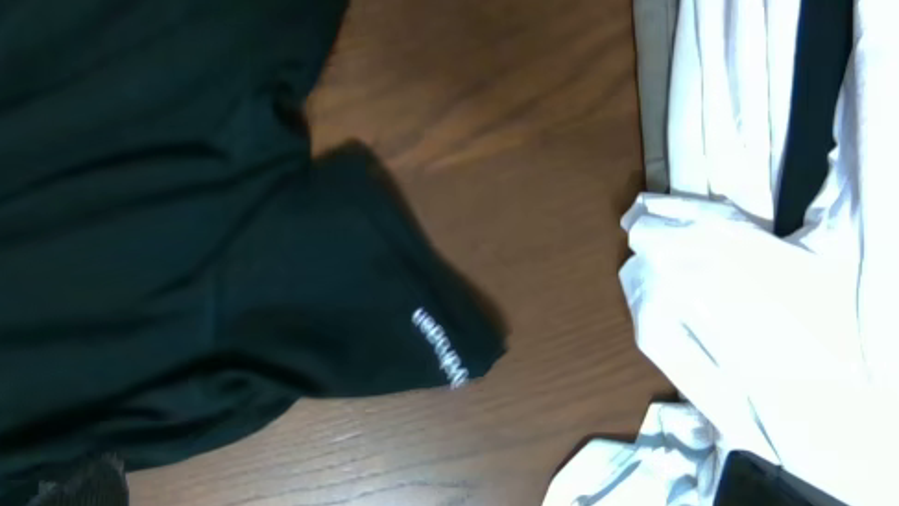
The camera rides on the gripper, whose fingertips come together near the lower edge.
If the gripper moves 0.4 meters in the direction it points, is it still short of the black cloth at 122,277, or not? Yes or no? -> no
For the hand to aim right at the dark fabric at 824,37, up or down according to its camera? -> up
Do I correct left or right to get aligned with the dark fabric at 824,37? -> right
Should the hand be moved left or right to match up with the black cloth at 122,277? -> left
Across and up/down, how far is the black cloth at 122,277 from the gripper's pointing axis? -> left by 0.175 meters / down by 0.074 meters
